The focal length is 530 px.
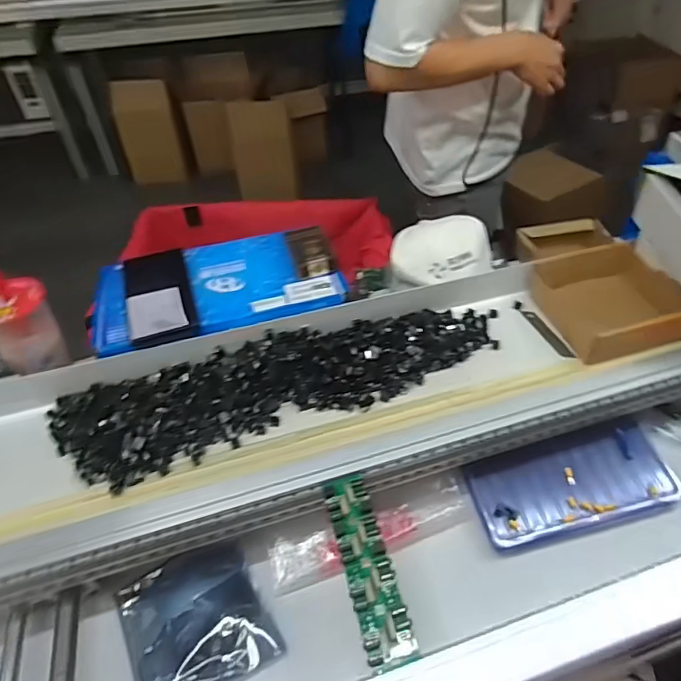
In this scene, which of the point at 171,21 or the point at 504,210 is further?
the point at 171,21

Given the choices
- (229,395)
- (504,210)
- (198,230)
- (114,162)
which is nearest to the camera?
(229,395)

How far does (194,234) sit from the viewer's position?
1.281 m

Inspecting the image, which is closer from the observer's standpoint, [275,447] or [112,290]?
[275,447]

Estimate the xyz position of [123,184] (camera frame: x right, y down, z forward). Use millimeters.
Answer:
(-933, -679, 2405)

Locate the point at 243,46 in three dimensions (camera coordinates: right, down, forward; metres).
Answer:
(-0.394, -1.218, 2.245)

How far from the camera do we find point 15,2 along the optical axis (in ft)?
6.681

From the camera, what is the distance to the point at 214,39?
222.1cm

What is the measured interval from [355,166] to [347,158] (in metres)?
0.054

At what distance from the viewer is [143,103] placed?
227.5 cm

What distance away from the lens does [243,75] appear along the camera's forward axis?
2.309 m

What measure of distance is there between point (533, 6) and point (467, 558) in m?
0.898

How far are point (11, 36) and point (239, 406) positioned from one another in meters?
2.109

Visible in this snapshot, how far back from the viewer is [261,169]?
2.183 m

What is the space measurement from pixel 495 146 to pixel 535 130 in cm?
102.7

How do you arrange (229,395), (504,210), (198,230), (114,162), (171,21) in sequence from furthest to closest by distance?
(114,162) → (171,21) → (504,210) → (198,230) → (229,395)

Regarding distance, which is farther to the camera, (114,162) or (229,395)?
(114,162)

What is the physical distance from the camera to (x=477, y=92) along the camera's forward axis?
876 millimetres

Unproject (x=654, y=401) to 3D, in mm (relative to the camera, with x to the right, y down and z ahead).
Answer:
(396, 77, 633)

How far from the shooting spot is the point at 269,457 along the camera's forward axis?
22.61 inches

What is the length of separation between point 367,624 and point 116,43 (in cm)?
235.4

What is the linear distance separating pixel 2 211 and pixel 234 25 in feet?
4.575

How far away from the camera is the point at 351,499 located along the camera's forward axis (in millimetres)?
530
